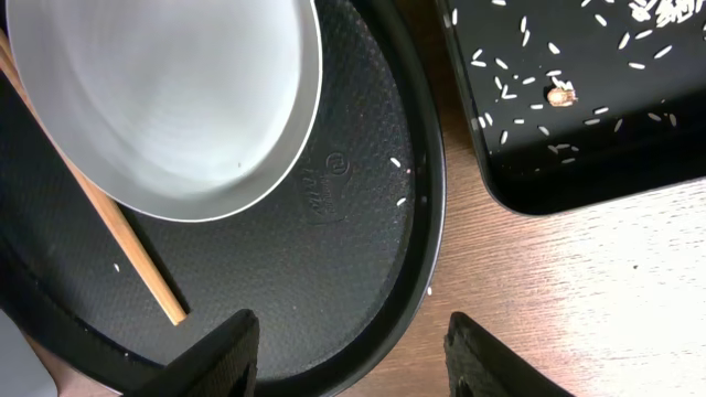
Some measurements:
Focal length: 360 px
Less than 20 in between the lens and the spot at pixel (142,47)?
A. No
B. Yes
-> B
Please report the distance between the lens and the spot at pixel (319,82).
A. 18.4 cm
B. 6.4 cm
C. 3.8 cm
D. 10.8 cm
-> A
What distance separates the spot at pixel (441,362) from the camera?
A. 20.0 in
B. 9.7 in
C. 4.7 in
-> B
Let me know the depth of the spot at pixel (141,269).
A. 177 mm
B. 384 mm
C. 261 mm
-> C
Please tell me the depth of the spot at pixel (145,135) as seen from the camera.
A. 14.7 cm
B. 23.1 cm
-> B
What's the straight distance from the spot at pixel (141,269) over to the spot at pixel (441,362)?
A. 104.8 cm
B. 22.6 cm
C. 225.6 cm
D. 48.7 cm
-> B
